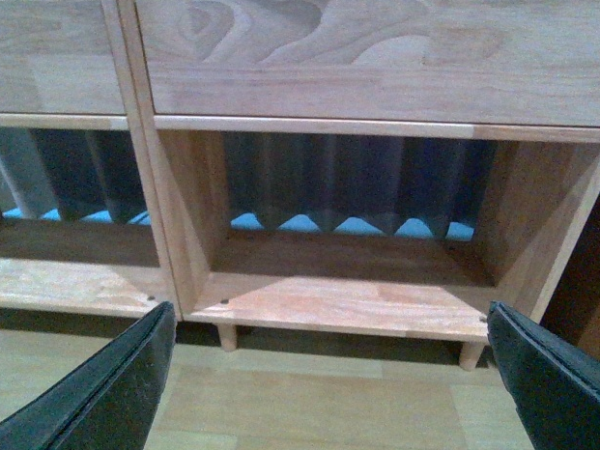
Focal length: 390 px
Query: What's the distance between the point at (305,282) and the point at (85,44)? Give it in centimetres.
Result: 51.9
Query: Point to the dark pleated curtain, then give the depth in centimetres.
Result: (346,182), 84.6 cm
